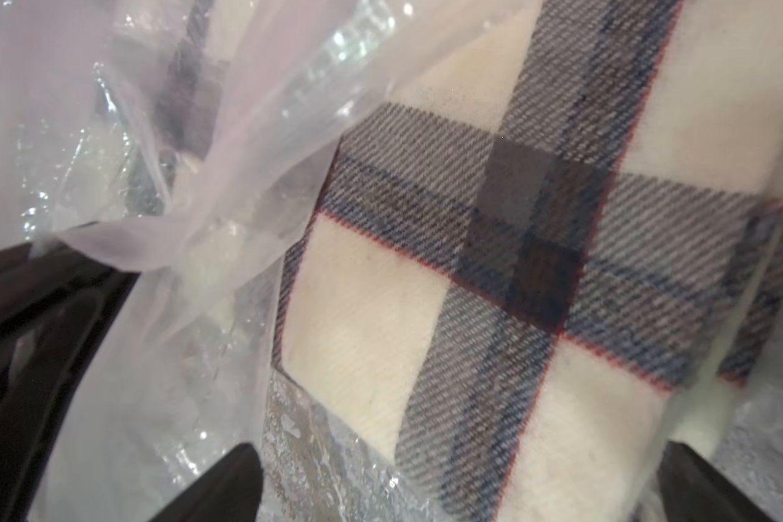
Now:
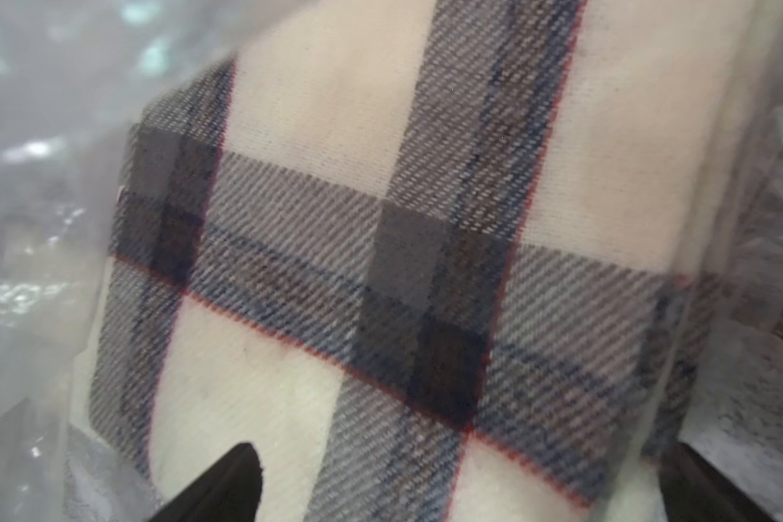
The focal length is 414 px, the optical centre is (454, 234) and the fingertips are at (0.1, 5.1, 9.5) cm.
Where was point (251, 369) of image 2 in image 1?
[371, 274]
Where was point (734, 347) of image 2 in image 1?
out of view
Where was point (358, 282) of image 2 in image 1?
[468, 205]
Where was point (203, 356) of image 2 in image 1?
[331, 262]
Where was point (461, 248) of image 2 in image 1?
[564, 175]
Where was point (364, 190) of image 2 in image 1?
[479, 126]
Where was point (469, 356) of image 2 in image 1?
[564, 269]
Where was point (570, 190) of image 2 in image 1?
[670, 124]
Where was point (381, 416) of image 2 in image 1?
[480, 318]
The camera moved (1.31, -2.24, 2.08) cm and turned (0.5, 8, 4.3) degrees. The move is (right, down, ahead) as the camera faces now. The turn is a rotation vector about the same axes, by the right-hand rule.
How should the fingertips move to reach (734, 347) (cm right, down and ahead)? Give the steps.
Match in image 1: out of view, so can't triangulate
Depth by eye ≈ 12.7 cm
Right of the camera ≈ 8.6 cm
Down from the camera ≈ 3.2 cm
From the fingertips = (right, down, depth) - fingertips = (8.6, 3.2, 12.7) - (0.1, 5.1, 9.5) = (8.5, -1.9, 3.2) cm
Between the fingers? no
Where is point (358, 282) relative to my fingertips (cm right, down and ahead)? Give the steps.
Match in image 1: (468, 205)
Lens distortion: small, but non-square pixels can throw off triangulation
Depth by eye ≈ 13.3 cm
Right of the camera = (x - centre x) × depth / focal length = (358 - 454) × 13.3 / 414 = -3.1 cm
Down from the camera = (y - centre y) × depth / focal length = (282 - 234) × 13.3 / 414 = 1.5 cm
From the fingertips = (right, down, depth) - fingertips = (-3.1, 1.5, 13.3) - (0.1, 5.1, 9.5) = (-3.2, -3.6, 3.8) cm
Between the fingers? no
